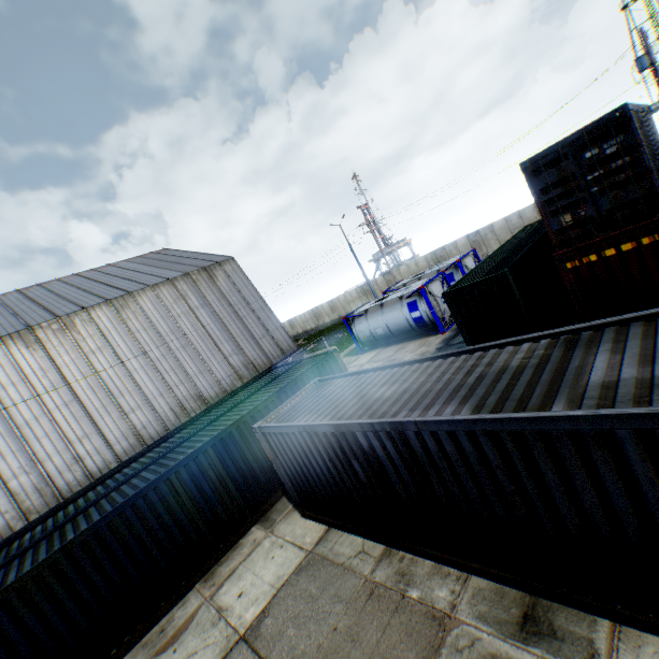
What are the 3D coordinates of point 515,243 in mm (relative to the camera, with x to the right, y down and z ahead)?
(9483, -4376, 17488)

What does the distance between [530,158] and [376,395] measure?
8.71m

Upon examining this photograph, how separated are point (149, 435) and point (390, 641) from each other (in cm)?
1948

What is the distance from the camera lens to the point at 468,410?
4938mm

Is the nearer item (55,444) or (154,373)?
(55,444)

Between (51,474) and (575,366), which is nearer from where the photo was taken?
(575,366)

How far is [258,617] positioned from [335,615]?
195 centimetres

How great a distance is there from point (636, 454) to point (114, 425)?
2338 cm

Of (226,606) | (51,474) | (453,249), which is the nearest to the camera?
(226,606)

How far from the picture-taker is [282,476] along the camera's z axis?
941cm

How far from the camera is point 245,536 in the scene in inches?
403

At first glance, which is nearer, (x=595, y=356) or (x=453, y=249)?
(x=595, y=356)

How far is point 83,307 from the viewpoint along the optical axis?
22.1 metres

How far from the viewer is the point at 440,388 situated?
238 inches

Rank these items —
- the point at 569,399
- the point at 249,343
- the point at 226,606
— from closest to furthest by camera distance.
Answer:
the point at 569,399 < the point at 226,606 < the point at 249,343

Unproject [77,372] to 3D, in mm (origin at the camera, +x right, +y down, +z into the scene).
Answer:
(-14895, 2553, 20429)

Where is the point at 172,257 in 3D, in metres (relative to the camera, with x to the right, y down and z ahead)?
(-14.87, -6.83, 32.68)

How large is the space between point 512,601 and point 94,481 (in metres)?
20.9

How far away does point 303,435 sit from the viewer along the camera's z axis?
25.3 feet

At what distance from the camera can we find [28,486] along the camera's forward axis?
56.9 feet

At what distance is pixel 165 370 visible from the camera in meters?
22.9

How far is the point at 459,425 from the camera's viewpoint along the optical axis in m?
4.67

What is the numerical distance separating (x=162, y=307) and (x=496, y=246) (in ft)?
94.5
